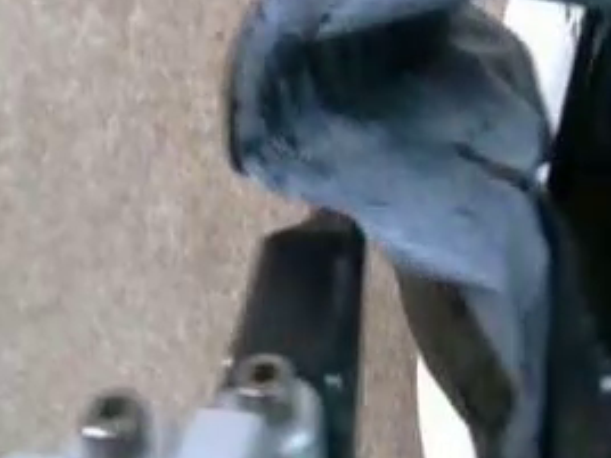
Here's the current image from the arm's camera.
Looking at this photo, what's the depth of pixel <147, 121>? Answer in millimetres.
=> 380 mm
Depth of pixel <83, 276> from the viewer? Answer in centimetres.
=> 34.5 cm
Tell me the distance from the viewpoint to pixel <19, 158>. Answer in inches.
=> 14.3 in
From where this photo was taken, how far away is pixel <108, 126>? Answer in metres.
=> 0.376 m
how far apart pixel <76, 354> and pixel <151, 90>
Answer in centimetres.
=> 11.1 cm
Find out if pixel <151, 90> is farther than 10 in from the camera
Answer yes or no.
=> yes
